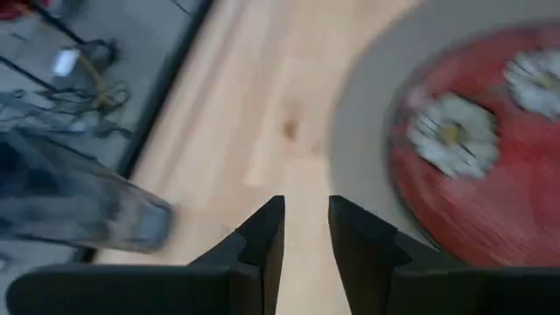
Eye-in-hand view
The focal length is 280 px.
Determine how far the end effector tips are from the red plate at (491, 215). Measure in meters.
Approx. 0.160 m

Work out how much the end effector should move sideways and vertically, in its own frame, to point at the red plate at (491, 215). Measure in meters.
0.134 m to the right, 0.047 m down

